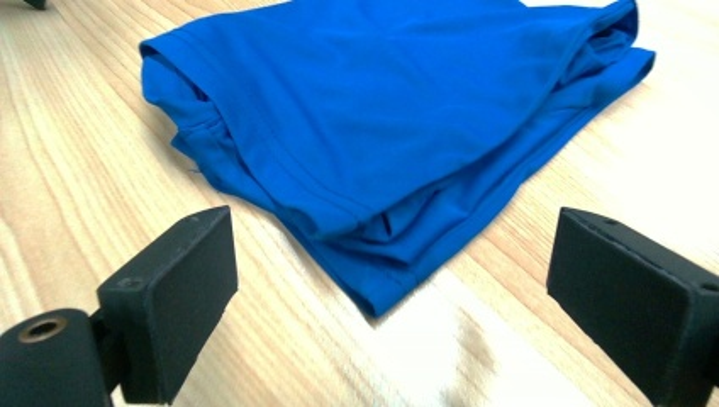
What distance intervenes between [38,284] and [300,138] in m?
0.115

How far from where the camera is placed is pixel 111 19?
22.6cm

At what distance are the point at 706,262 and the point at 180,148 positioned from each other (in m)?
0.218

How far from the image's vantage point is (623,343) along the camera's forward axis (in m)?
0.073

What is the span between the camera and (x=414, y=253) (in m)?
0.135

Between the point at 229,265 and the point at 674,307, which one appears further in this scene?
the point at 229,265

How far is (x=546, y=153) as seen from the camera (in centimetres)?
16.9

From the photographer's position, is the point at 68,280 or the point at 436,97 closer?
the point at 68,280

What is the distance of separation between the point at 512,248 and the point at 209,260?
0.115 meters

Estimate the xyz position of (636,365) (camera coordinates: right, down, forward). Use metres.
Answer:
(0.053, 0.031, 0.070)

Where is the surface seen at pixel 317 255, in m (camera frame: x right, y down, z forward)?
(-0.016, 0.020, 0.141)

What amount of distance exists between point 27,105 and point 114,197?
83 millimetres

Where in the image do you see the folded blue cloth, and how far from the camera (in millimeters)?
[382,128], 177 millimeters

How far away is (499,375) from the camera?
0.397 ft

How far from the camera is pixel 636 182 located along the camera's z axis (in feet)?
0.544

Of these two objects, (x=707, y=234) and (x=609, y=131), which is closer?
(x=707, y=234)

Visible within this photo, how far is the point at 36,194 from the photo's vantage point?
155 millimetres

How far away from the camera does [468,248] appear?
0.478ft
